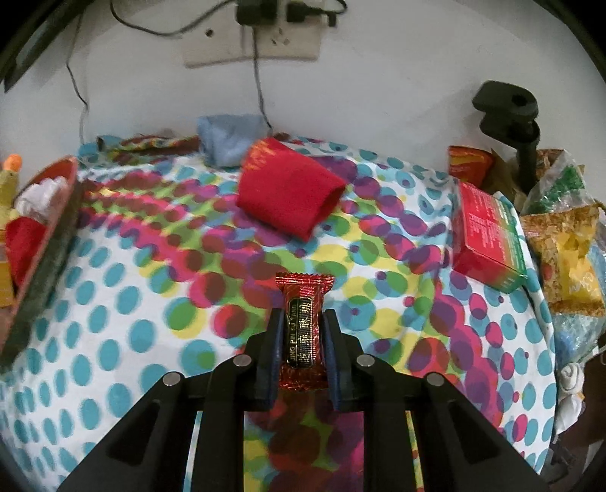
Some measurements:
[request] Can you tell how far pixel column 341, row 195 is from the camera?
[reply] 19.5 centimetres
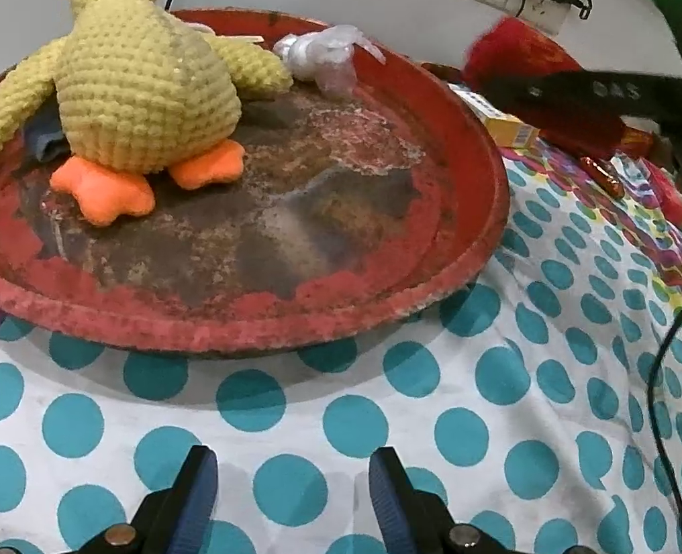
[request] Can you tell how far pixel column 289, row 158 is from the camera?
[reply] 23.2 centimetres
